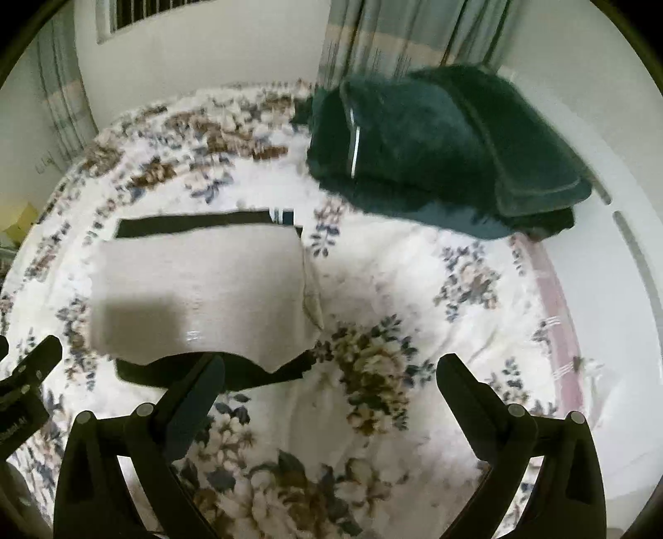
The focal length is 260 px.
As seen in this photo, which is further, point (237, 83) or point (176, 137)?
point (237, 83)

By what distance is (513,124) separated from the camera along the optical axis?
0.503 metres

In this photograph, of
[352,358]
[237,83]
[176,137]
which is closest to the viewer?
[352,358]

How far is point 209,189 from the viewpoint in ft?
1.956

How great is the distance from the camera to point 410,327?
0.525 meters

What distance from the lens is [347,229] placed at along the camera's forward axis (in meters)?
0.590

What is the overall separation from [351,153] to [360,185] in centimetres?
8.1

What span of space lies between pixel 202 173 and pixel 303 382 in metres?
0.615

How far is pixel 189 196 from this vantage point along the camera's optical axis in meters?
0.578

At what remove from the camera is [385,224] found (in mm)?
620

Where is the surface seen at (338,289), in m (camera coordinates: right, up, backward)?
(0.018, -0.016, -0.533)

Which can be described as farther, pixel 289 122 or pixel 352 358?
pixel 289 122

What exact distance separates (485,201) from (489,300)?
283mm

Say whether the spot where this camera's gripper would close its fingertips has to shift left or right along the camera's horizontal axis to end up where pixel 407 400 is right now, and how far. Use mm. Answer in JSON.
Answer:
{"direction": "right", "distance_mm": 152}

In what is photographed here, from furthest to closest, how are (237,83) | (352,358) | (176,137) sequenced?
(237,83) > (176,137) > (352,358)

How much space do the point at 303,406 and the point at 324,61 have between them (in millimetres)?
1407

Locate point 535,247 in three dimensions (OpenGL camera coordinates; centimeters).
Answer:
(81.9, 13.5, -76.6)

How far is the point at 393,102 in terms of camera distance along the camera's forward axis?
1.806ft

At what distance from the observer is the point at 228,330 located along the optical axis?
328 mm

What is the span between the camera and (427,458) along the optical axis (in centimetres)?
38.8

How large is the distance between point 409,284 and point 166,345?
1.642ft

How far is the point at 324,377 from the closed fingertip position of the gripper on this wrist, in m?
0.353

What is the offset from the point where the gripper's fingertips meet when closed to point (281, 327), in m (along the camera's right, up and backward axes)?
(-0.066, -0.026, -0.208)

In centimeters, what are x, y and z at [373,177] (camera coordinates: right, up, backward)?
(10.3, 24.9, -57.1)

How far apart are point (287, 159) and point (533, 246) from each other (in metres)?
0.956

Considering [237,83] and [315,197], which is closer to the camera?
[315,197]

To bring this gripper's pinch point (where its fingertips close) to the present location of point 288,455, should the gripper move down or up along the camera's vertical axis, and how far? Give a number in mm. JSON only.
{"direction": "down", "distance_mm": 266}
